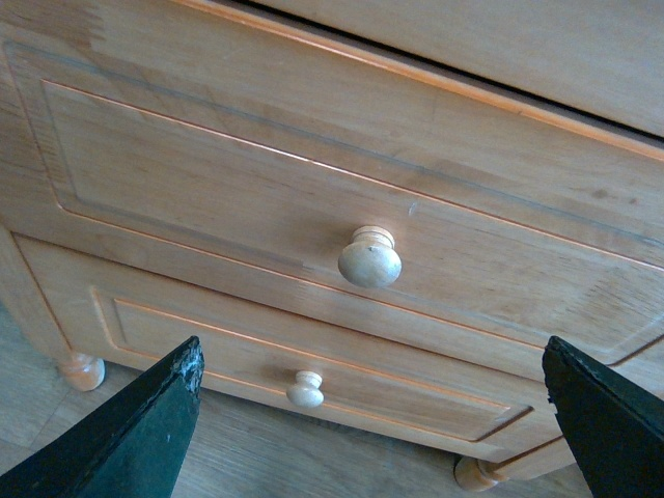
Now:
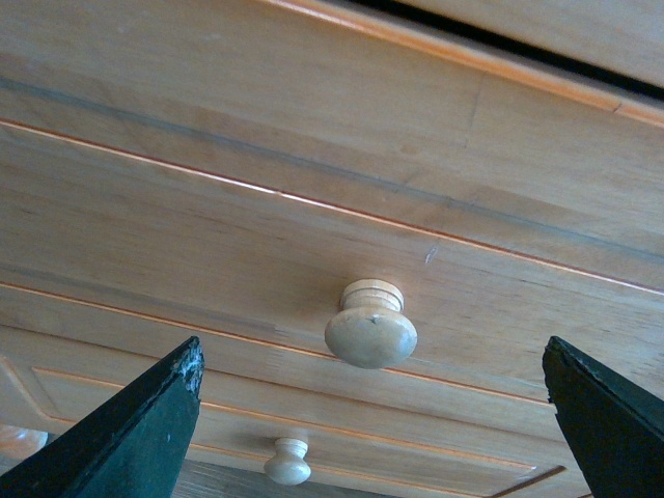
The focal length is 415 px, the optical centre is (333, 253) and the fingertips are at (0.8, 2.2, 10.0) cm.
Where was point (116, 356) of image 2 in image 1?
[182, 288]
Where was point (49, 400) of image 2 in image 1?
[120, 330]
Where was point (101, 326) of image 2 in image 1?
[175, 261]
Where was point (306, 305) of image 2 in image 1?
[326, 246]
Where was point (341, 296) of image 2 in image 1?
[350, 238]
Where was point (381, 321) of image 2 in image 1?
[375, 250]
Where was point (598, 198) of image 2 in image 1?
[519, 170]
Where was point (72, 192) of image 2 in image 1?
[175, 157]
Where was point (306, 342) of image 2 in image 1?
[325, 278]
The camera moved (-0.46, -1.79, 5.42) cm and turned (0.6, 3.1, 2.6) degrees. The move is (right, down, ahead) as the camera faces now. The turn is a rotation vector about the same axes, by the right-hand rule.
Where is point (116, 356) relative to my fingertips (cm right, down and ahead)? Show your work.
In image 1: (182, 288)
Lens distortion: small
With the camera's turn undone = (182, 288) rotated by (-0.6, -3.1, -2.6) degrees = (158, 301)
Shift in y = 301 - 356 = -55 px
Pixels from centre = 301 - 253 = 48 px
Depth = (focal length * move down - pixels from centre * move ahead) / shift = (415 * (-1.79) - 48 * 5.42) / (-55) = (-742.85 - 260.16) / (-55) = -1003.01 / (-55) = 18.2 cm
Right of the camera = (x - centre x) * depth / focal length = (116 - 333) * 18.2 / 415 = -9.5 cm
Down from the camera = (y - centre y) * depth / focal length = (356 - 253) * 18.2 / 415 = 4.5 cm
From the fingertips = (right, down, depth) - fingertips = (-9.5, 4.5, 18.2) - (0.8, 2.2, 10.0) = (-10.3, 2.3, 8.2) cm
If I closed now, would that point be between the fingertips? no
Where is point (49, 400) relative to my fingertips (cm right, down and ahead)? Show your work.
In image 1: (120, 330)
Lens distortion: small
With the camera's turn undone = (120, 330) rotated by (-0.6, -3.1, -2.6) degrees = (94, 347)
Shift in y = 347 - 400 = -53 px
Pixels from centre = 347 - 253 = 94 px
Depth = (focal length * move down - pixels from centre * move ahead) / shift = (415 * (-1.79) - 94 * 5.42) / (-53) = (-742.85 - 509.48) / (-53) = -1252.33 / (-53) = 23.6 cm
Right of the camera ~ -16.4 cm
Down from the camera ~ 8.5 cm
From the fingertips = (right, down, depth) - fingertips = (-16.4, 8.5, 23.6) - (0.8, 2.2, 10.0) = (-17.2, 6.3, 13.6) cm
If I closed now, would that point be between the fingertips? no
